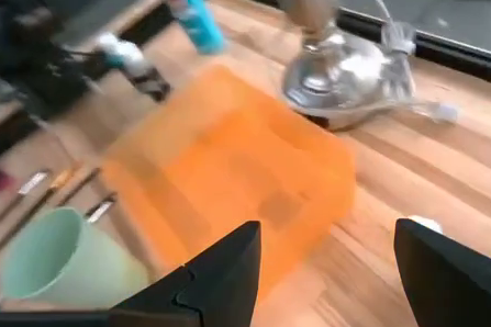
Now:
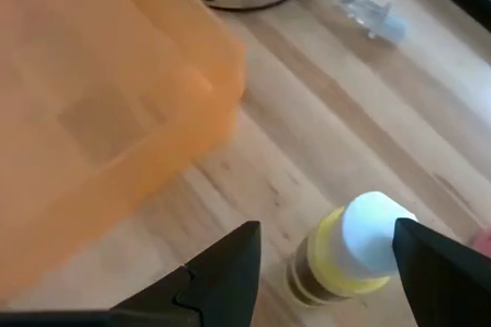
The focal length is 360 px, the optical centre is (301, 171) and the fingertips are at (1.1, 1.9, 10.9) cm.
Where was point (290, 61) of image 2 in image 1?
[383, 150]
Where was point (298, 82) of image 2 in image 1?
[390, 161]
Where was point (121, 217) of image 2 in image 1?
[295, 262]
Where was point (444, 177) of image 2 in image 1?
out of view
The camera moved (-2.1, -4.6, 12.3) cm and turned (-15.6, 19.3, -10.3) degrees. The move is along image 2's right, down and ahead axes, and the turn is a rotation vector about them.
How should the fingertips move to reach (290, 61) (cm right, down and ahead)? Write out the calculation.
Same point in image 1: (383, 150)
Lens distortion: small
Without the rotation = (383, 150) rotated by (15.6, -19.3, 10.3) degrees = (273, 53)
Disparity in x = 273 - 290 = -17 px
Pixels from centre = 273 - 301 = -28 px
Depth = (focal length × move right - pixels from centre × move ahead) / disparity = (360 × (-2.1) - (-28) × 12.3) / (-17) = (-756 - (-344.4)) / (-17) = -411.6 / (-17) = 24.2 cm
Right of the camera = (x - centre x) × depth / focal length = (290 - 301) × 24.2 / 360 = -0.7 cm
Down from the camera = (y - centre y) × depth / focal length = (61 - 171) × 24.2 / 360 = -7.4 cm
Offset = (right, down, depth) - fingertips = (-0.7, -7.4, 24.2) - (1.1, 1.9, 10.9) = (-1.8, -9.3, 13.3) cm
Between the fingers? no
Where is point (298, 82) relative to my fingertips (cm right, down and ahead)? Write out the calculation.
Same point in image 1: (390, 161)
Lens distortion: small, but the parallax is too slight for a reliable depth
Depth by eye ≈ 24.2 cm
Right of the camera = (x - centre x) × depth / focal length = (298 - 301) × 24.2 / 360 = -0.2 cm
Down from the camera = (y - centre y) × depth / focal length = (82 - 171) × 24.2 / 360 = -6.0 cm
Offset = (right, down, depth) - fingertips = (-0.2, -6.0, 24.2) - (1.1, 1.9, 10.9) = (-1.3, -7.9, 13.3) cm
Between the fingers? no
